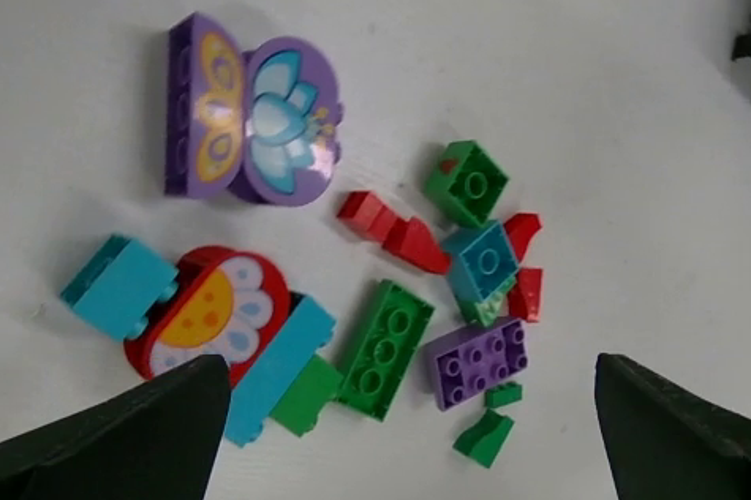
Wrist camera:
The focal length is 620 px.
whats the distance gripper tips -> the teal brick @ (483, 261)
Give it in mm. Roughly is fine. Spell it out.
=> one hundred eighty-five millimetres
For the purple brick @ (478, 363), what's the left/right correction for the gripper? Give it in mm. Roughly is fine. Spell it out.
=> right by thirty-one millimetres
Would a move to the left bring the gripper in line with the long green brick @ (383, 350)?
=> yes
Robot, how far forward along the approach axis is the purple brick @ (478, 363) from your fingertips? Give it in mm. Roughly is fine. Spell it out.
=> ninety-eight millimetres
